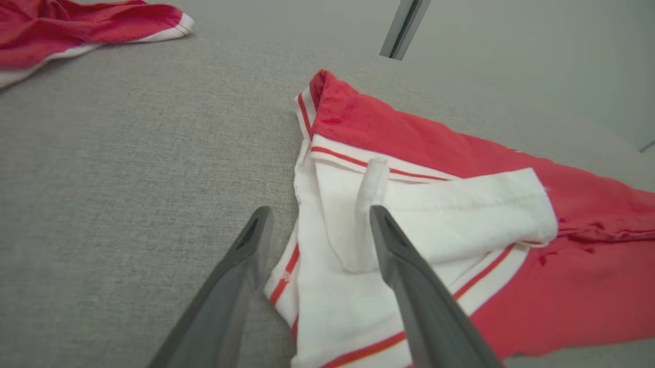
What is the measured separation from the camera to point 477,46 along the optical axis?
643 mm

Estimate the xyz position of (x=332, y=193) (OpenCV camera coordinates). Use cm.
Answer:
(0.3, -0.1, 14.2)

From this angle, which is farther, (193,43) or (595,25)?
(595,25)

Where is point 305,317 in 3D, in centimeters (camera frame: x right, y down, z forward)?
(-0.9, 5.1, 10.5)

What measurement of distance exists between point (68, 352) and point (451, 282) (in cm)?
17.0

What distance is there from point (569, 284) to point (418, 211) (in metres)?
0.111

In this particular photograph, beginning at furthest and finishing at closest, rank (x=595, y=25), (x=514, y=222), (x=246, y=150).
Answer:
(x=595, y=25), (x=246, y=150), (x=514, y=222)

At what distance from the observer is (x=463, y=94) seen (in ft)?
1.082

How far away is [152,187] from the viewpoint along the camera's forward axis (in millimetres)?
133

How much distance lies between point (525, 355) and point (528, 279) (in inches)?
1.62

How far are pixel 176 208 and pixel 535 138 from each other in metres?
0.380

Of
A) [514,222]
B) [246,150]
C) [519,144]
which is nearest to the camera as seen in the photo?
[514,222]

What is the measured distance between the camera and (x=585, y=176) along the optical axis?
0.181 m

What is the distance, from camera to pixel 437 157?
0.579ft

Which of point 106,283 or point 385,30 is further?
point 385,30

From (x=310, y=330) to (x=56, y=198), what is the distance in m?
0.139

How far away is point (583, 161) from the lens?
0.296 metres

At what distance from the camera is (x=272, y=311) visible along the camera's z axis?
0.115 meters

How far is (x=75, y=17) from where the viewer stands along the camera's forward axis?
19.1 cm

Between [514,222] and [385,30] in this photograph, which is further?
[385,30]

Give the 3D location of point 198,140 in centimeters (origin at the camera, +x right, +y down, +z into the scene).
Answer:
(-8.2, -3.6, 15.9)

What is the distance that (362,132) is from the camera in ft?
0.539

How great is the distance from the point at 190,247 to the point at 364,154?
11.2 cm
